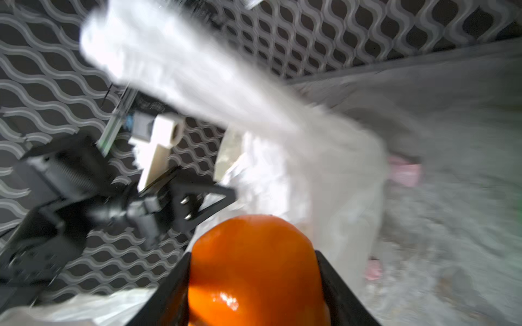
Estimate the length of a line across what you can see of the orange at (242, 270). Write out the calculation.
True size ~ 5.1 cm
Opposite edges: (190, 270), (319, 270)
Size in pixels = 319 - 190 = 129 px
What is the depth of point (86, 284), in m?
0.561
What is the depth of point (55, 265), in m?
0.212
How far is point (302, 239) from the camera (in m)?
0.079
